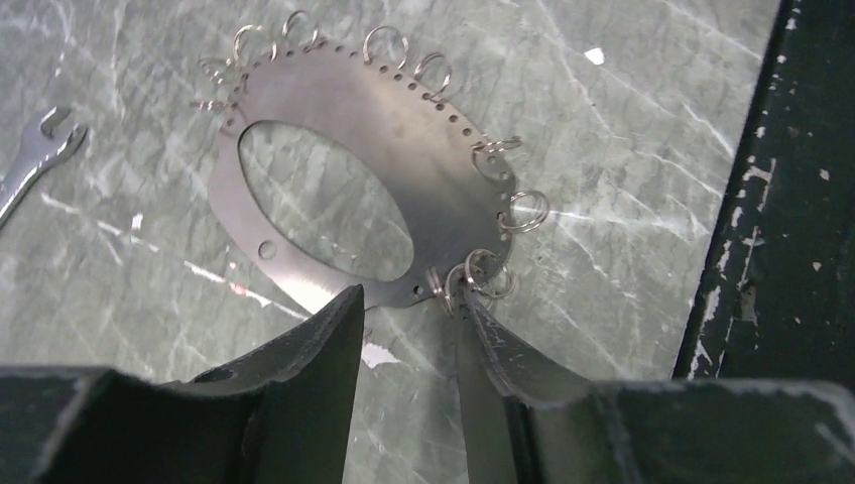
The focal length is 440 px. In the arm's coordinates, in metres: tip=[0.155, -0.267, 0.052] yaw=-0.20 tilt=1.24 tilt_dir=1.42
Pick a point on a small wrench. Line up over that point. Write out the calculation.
Small wrench: pixel (48, 148)
Going straight down, the gripper lands at: (423, 317)
Offset right in the image ~ -0.204 m
Offset up in the image ~ 0.091 m
Image right, in the arm's axes = (cos(yaw), sin(yaw)) = (cos(-0.20), sin(-0.20)) = (0.980, -0.199)
Image up, in the arm's axes = (-sin(yaw), cos(yaw)) = (0.199, 0.980)
Move = offset right * image right + offset up * image up = -0.204 * (0.980, -0.199) + 0.091 * (0.199, 0.980) = (-0.182, 0.130) m
Target = tip + move = (0.155, -0.267) + (-0.182, 0.130) = (-0.027, -0.137) m
Distance to move = sqrt((-0.182)**2 + 0.130**2) = 0.224 m
Lined up before the move (within 0.02 m)? 0.224 >= 0.02, so no
